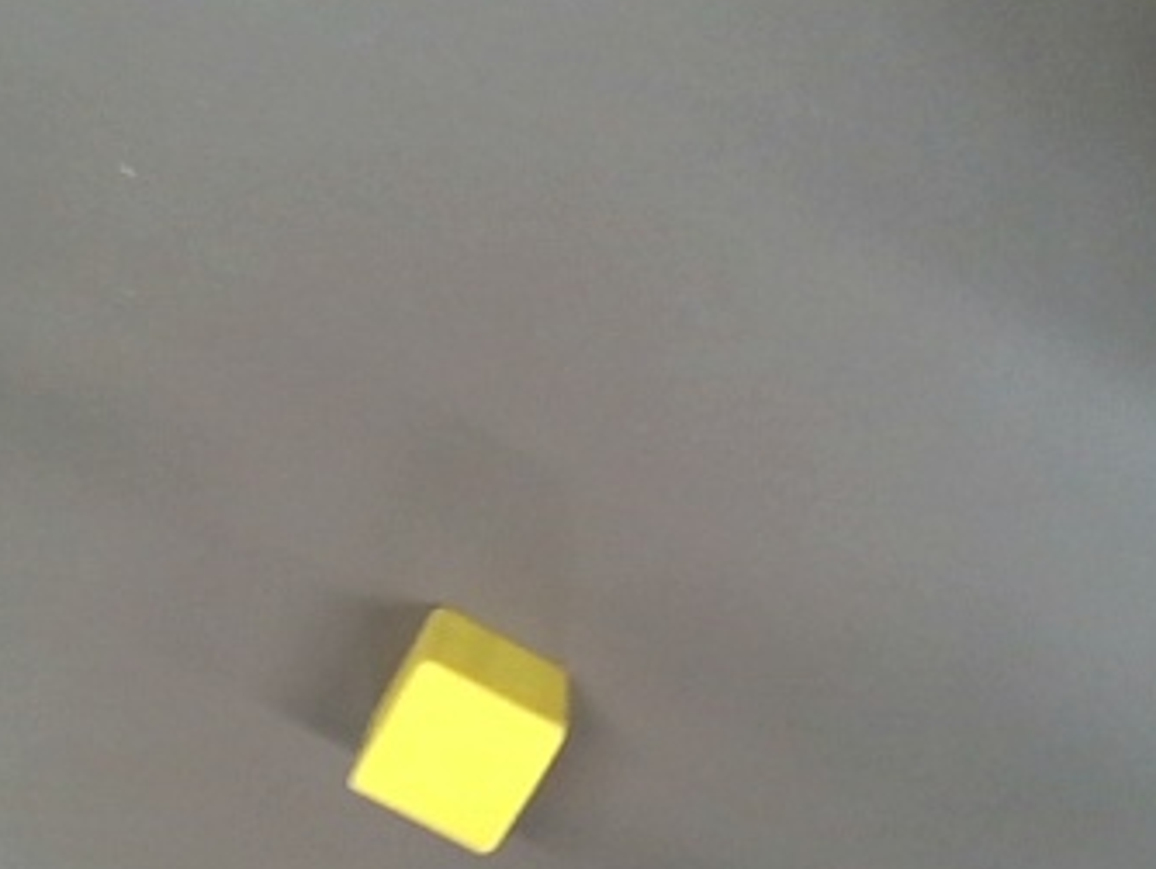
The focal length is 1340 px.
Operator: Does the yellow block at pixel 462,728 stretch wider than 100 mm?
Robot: Nope.
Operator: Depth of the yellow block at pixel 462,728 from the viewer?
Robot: I'd estimate 403 mm.
